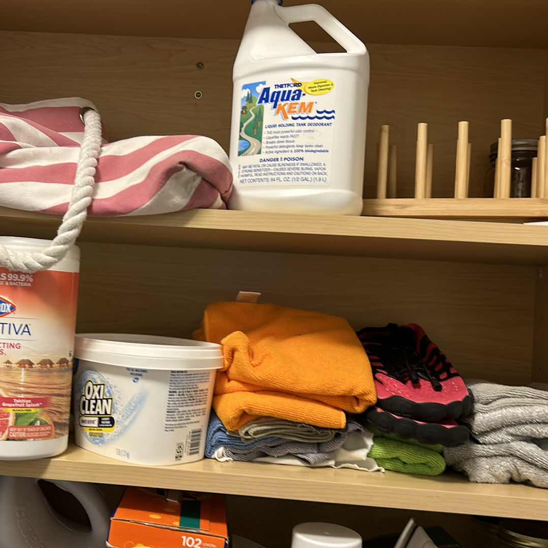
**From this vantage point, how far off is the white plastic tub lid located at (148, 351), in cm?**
84.9 centimeters

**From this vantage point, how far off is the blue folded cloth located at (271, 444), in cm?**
89.3 centimeters

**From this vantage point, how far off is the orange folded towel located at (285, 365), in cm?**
88.3 centimeters

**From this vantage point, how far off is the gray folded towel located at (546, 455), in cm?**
85.9 centimeters

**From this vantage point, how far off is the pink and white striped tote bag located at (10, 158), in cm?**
85.1 centimeters

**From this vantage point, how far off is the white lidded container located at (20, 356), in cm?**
81.0 centimeters

